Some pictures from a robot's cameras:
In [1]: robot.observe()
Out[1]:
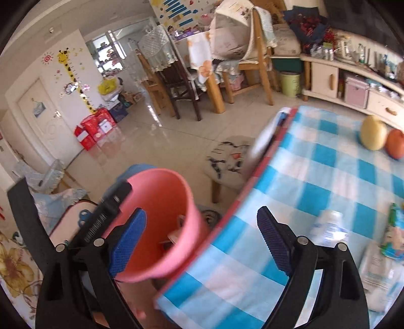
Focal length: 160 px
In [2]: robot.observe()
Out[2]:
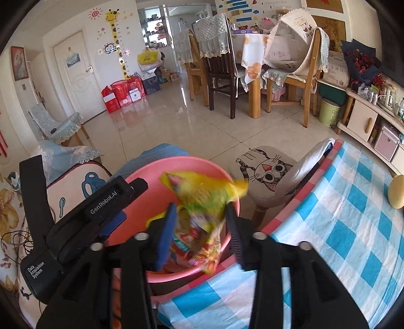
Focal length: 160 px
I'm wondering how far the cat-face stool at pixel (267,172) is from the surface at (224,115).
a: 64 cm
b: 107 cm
b
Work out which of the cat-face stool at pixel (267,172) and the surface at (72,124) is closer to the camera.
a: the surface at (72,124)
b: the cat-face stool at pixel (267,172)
b
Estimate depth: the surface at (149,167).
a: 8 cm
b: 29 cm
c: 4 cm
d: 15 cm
b
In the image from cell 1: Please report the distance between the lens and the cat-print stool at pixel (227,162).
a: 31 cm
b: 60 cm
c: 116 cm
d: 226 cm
b
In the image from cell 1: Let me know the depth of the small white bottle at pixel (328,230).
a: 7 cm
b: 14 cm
b
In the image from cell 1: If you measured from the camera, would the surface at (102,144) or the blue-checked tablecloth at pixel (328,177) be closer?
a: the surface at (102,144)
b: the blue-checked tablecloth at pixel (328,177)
b
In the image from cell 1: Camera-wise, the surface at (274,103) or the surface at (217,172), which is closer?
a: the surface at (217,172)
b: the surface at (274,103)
a
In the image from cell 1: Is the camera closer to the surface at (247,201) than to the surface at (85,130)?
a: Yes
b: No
a
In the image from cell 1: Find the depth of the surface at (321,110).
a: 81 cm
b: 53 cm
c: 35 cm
c
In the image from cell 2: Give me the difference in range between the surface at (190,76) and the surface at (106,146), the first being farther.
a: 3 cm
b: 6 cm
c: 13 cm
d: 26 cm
d
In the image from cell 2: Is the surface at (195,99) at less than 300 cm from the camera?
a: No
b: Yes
b
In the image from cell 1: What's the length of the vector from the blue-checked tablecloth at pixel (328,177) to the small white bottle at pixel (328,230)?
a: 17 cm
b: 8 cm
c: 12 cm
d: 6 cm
c
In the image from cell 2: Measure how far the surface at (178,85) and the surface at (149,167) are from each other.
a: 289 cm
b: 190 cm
a
